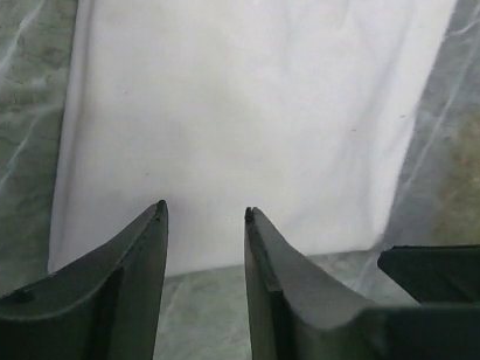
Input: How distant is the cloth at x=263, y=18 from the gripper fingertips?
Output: approximately 0.104 m
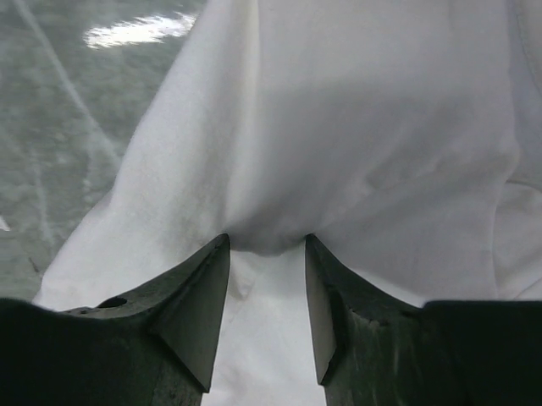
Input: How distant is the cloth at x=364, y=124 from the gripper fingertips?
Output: approximately 0.066 m
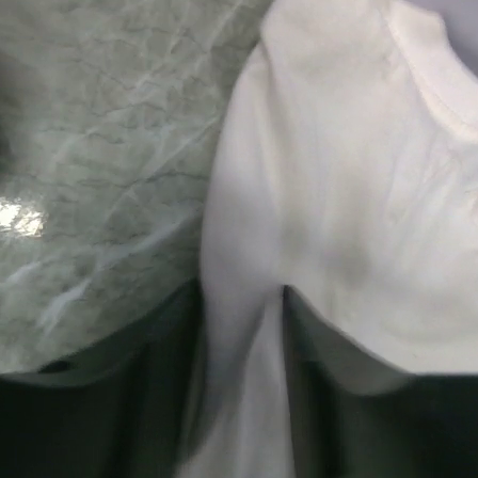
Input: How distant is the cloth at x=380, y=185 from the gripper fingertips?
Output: approximately 0.071 m
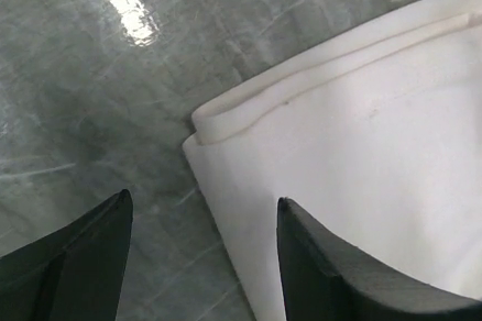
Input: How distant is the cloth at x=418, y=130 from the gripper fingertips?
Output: approximately 0.105 m
